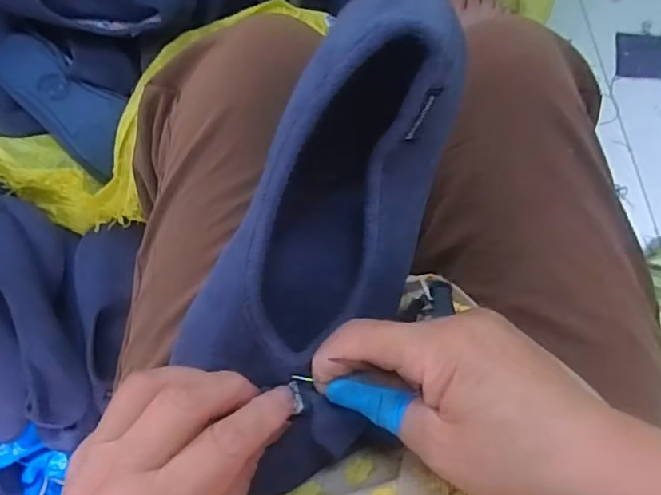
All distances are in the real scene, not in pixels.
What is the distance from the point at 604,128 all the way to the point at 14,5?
78.7 centimetres

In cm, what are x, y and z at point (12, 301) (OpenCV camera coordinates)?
(-32.5, 5.5, 55.6)

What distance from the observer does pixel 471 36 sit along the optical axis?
35.3cm

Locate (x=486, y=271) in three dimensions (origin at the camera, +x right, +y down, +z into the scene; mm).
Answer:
(93, 15, 343)

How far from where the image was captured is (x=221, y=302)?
0.255m

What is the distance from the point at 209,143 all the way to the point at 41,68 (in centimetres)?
44.3

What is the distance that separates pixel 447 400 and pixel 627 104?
0.756 m

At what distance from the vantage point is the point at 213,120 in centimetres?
29.6

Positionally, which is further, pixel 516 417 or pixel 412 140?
pixel 412 140

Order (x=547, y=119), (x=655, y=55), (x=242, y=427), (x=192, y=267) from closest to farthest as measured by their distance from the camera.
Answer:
(x=242, y=427), (x=192, y=267), (x=547, y=119), (x=655, y=55)

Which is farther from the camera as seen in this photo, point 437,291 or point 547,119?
point 547,119

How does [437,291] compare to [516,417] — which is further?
[437,291]

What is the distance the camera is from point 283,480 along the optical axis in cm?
27.4

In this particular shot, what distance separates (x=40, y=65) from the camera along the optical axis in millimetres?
623

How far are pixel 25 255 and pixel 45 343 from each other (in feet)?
0.313

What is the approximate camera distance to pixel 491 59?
1.129ft

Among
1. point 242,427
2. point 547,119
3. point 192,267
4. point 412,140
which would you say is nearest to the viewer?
point 242,427

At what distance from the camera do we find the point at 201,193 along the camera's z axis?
29.8cm

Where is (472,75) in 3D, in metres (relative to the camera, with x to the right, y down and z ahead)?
(0.086, -0.104, 0.348)

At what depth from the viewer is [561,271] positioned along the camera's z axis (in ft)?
1.085

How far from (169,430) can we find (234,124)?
0.157 metres

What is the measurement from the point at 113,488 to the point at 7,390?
45.2 centimetres

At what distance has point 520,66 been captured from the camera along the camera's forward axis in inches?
13.49
